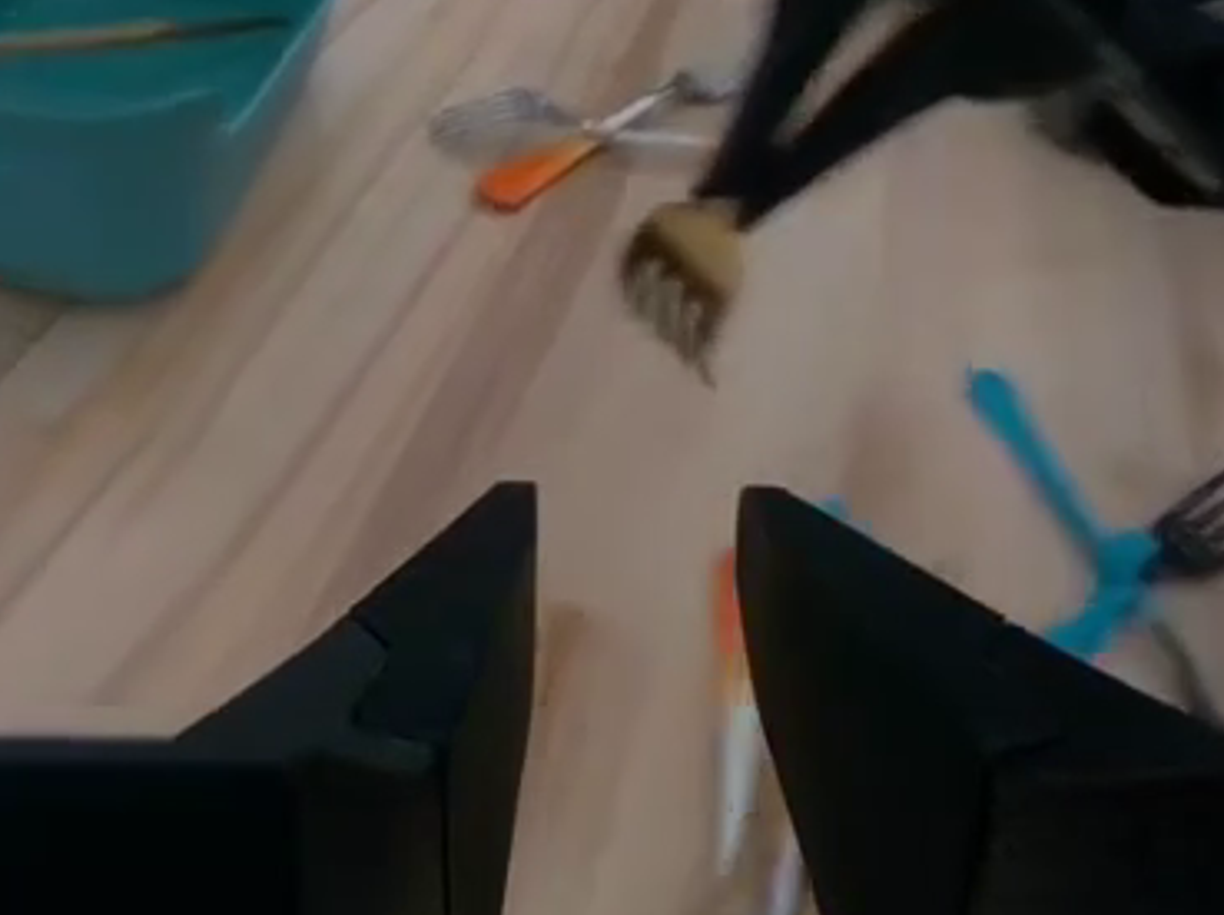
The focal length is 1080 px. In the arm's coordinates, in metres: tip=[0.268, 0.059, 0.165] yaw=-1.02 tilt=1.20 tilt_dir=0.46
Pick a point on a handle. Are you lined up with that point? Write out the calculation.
Handle: pixel (515, 183)
Spot straight below the gripper: below the picture
Error right in the picture ~ 0.005 m
Error up in the picture ~ 0.286 m
Picture right, in the arm's axes = (cos(yaw), sin(yaw)) = (cos(-1.02), sin(-1.02)) = (0.523, -0.852)
Picture up, in the arm's axes = (-sin(yaw), cos(yaw)) = (0.852, 0.523)
Move = error right * picture right + error up * picture up = 0.005 * (0.523, -0.852) + 0.286 * (0.852, 0.523) = (0.246, 0.145) m
Target = tip + move = (0.268, 0.059) + (0.246, 0.145) = (0.514, 0.204) m
Length of the move = sqrt(0.246**2 + 0.145**2) = 0.286 m
Lined up (within 0.02 m)? 0.286 >= 0.02, so no
